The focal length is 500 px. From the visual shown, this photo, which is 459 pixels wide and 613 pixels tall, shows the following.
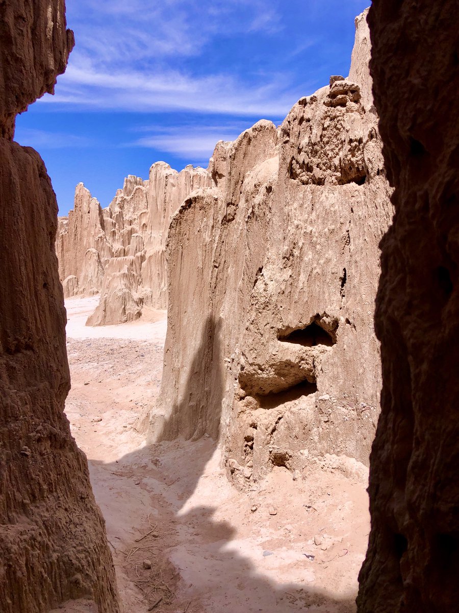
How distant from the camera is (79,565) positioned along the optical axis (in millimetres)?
3562

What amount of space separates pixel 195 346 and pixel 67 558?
6.03 metres

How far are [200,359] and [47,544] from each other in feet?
19.3

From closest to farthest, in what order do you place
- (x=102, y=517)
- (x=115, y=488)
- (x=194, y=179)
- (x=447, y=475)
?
(x=447, y=475) < (x=102, y=517) < (x=115, y=488) < (x=194, y=179)

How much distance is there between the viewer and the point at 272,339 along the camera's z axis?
22.7 feet

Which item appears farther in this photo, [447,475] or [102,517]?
[102,517]

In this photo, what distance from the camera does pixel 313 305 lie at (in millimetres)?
6586

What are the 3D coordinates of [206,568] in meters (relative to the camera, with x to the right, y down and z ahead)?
(-0.24, 2.78, 5.29)

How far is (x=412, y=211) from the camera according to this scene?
6.64ft

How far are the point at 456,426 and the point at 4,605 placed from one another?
2.93 m

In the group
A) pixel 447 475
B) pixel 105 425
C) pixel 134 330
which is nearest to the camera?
pixel 447 475

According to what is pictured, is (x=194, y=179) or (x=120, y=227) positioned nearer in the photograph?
(x=194, y=179)

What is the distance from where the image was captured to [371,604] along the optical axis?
2.30 m

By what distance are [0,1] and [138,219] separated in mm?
35709

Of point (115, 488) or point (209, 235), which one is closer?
point (115, 488)

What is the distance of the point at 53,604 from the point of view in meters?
3.41

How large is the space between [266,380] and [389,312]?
495 cm

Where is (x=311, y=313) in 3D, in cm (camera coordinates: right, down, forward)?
(109, 10, 659)

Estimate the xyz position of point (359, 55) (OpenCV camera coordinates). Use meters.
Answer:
(2.84, -5.45, 10.83)

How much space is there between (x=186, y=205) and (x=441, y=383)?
8.34 m

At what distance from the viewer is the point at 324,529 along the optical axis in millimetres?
5371

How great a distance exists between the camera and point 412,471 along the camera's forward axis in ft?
6.50

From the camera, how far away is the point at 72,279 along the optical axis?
3956cm
